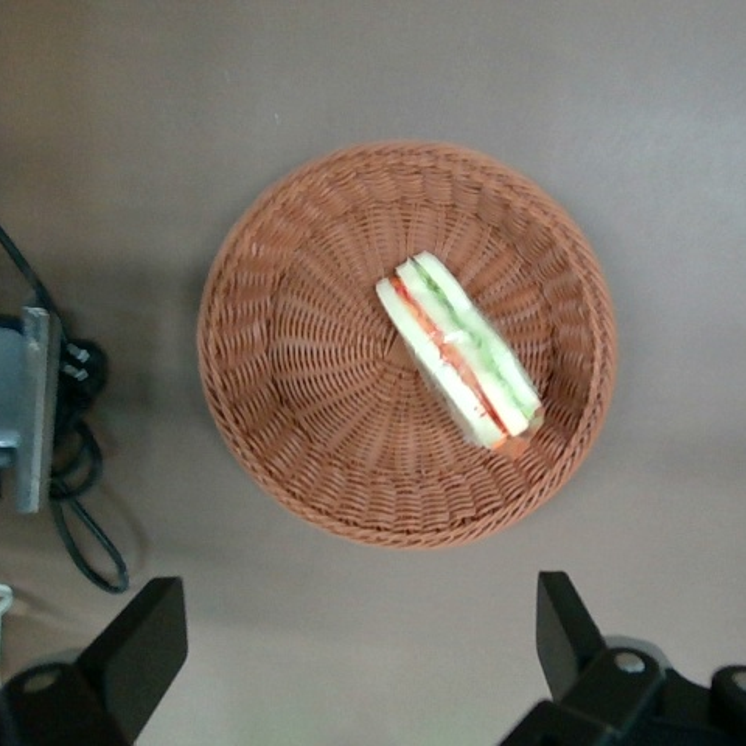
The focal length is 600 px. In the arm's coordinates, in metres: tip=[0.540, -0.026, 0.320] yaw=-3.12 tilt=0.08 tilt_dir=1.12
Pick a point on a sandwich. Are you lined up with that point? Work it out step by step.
Sandwich: at (457, 352)
Spot straight below the gripper: (434, 379)
Gap right in the image ~ 0.015 m
Gap up in the image ~ 0.017 m
Image right, in the arm's axes = (cos(yaw), sin(yaw)) = (cos(-3.12), sin(-3.12)) = (-1.000, -0.022)
Image up, in the arm's axes = (-sin(yaw), cos(yaw)) = (0.022, -1.000)
Move = gap right * image right + gap up * image up = 0.015 * (-1.000, -0.022) + 0.017 * (0.022, -1.000) = (-0.015, -0.017) m
Target = tip + move = (0.540, -0.026) + (-0.015, -0.017) = (0.525, -0.043) m
Distance to move = sqrt((-0.015)**2 + (-0.017)**2) = 0.023 m
Lined up (within 0.02 m)? 0.023 >= 0.02, so no
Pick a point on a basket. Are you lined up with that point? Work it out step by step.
Basket: at (300, 421)
Spot straight below the gripper: (434, 379)
Gap right in the image ~ -0.111 m
Gap up in the image ~ -0.056 m
Image right, in the arm's axes = (cos(yaw), sin(yaw)) = (cos(-3.12), sin(-3.12)) = (-1.000, -0.022)
Image up, in the arm's axes = (-sin(yaw), cos(yaw)) = (0.022, -1.000)
Move = gap right * image right + gap up * image up = -0.111 * (-1.000, -0.022) + (-0.056) * (0.022, -1.000) = (0.110, 0.058) m
Target = tip + move = (0.540, -0.026) + (0.110, 0.058) = (0.650, 0.032) m
Distance to move = sqrt(0.110**2 + 0.058**2) = 0.124 m
Lined up (within 0.02 m)? 0.124 >= 0.02, so no
